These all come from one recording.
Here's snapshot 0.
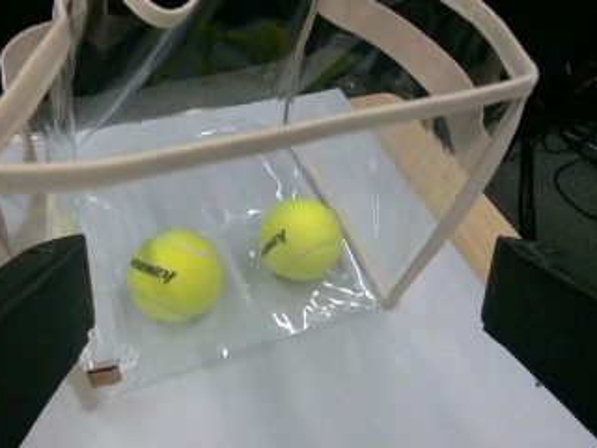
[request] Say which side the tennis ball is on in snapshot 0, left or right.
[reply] left
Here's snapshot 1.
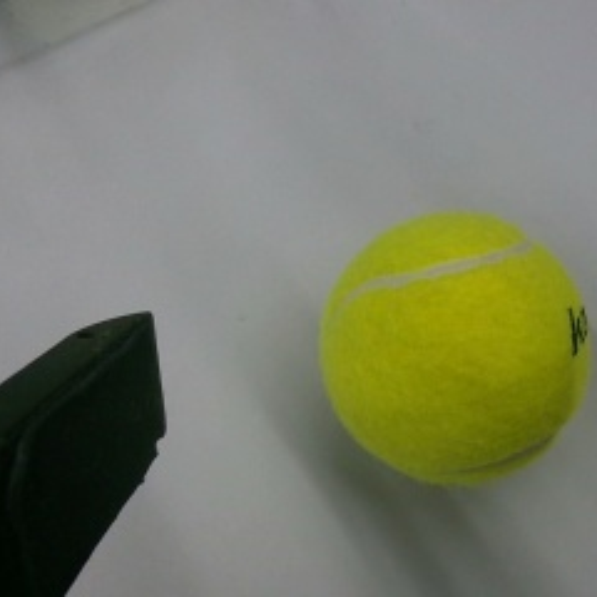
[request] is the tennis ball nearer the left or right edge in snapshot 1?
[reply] right
